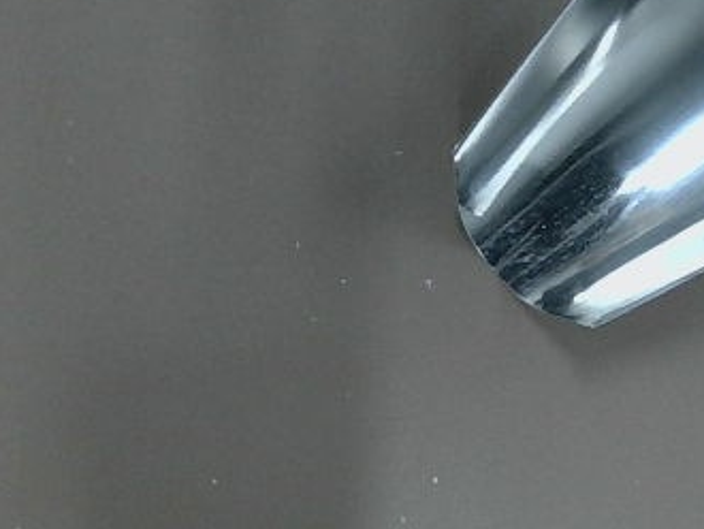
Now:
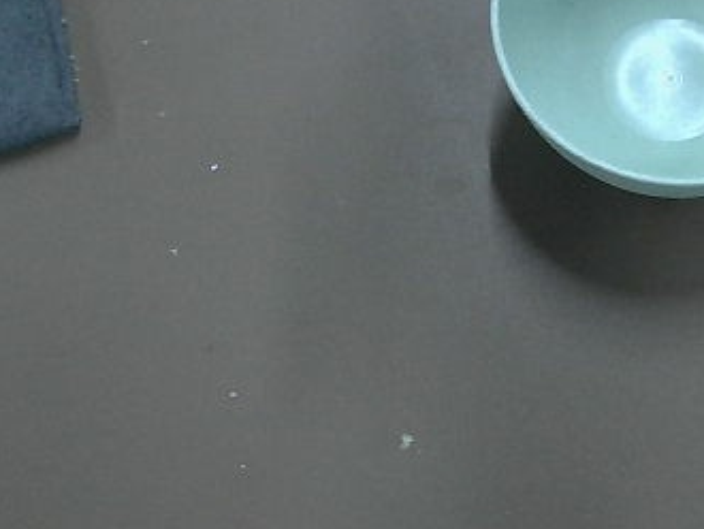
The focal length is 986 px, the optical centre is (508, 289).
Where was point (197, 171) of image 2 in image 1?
out of view
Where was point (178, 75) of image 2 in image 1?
out of view
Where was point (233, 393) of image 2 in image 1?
out of view
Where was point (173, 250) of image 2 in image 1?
out of view
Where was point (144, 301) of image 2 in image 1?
out of view
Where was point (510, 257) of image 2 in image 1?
out of view
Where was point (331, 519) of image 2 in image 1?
out of view
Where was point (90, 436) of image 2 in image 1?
out of view
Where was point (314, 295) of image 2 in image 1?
out of view
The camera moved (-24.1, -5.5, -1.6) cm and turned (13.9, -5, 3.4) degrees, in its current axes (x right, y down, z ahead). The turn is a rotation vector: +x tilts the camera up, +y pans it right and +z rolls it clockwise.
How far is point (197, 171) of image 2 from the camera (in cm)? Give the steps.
Match in image 1: out of view, so can't triangulate
Depth by eye ≈ 40.1 cm
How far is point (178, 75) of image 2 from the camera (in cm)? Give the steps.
Match in image 1: out of view, so can't triangulate
Depth by eye ≈ 41.3 cm
